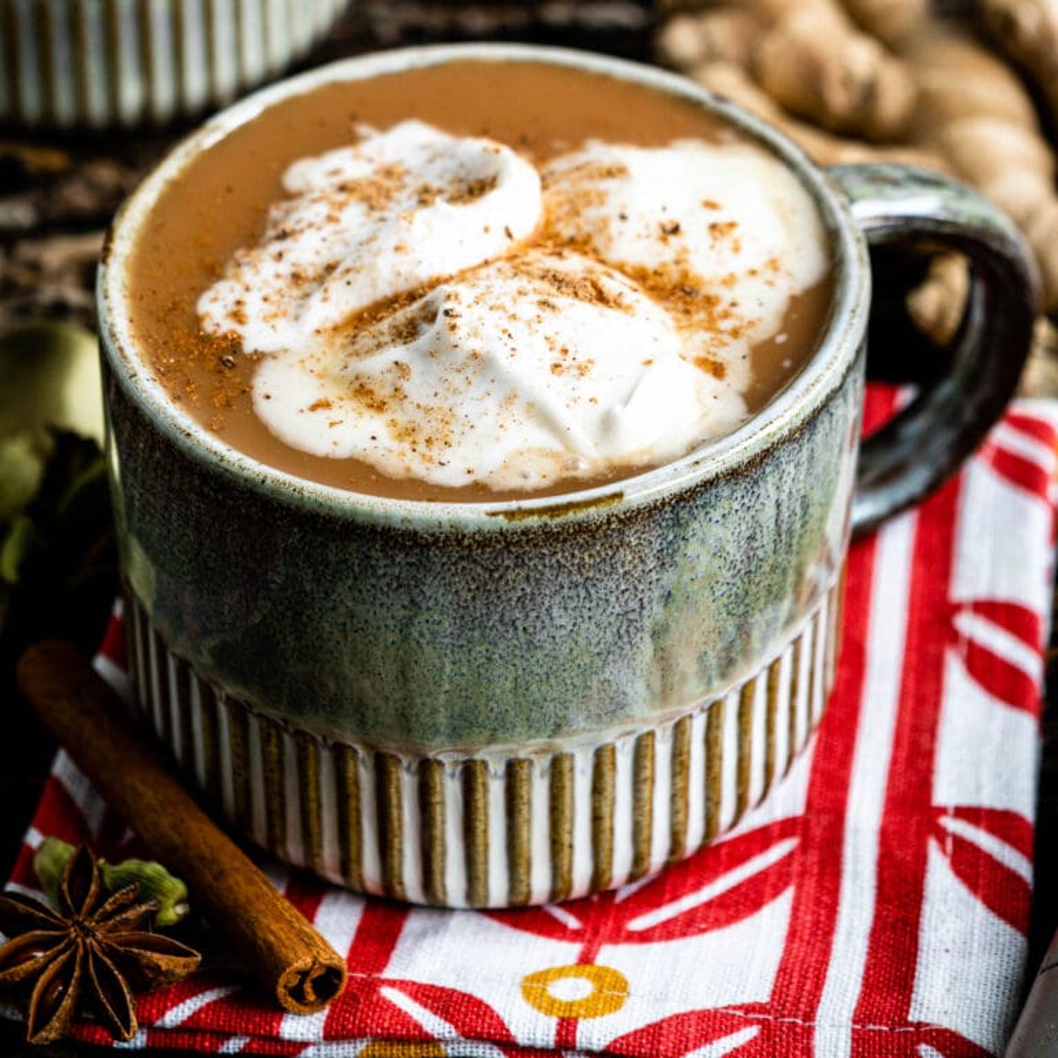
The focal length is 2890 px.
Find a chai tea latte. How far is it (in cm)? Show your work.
Pixel: (477, 280)
Edge pixels: (130, 296), (824, 269)
Span in pixels = sqrt((824 - 130)^2 + (296 - 269)^2) = 695 px
Physical span ≈ 8.6 cm
Distance from the camera = focal length * physical span / span in pixels = 2890 * 8.6 / 695 = 35.8 cm
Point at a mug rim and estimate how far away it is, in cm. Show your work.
Pixel: (537, 506)
Edge pixels: (97, 307), (868, 307)
Span in pixels = 868 - 97 = 771 px
Physical span ≈ 9.2 cm
Distance from the camera = focal length * physical span / span in pixels = 2890 * 9.2 / 771 = 34.5 cm
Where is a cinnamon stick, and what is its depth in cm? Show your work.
Pixel: (178, 828)
Edge pixels: (29, 649), (327, 1004)
Span in pixels = sqrt((327 - 29)^2 + (1004 - 649)^2) = 463 px
Physical span ≈ 5.8 cm
Distance from the camera = focal length * physical span / span in pixels = 2890 * 5.8 / 463 = 36.2 cm
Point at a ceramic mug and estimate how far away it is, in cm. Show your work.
Pixel: (533, 604)
Edge pixels: (168, 741), (1015, 376)
Span in pixels = sqrt((1015 - 168)^2 + (741 - 376)^2) = 922 px
Physical span ≈ 11.1 cm
Distance from the camera = focal length * physical span / span in pixels = 2890 * 11.1 / 922 = 34.8 cm
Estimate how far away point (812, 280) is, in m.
0.36
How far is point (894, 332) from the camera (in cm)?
49.0
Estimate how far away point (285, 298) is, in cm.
35.9
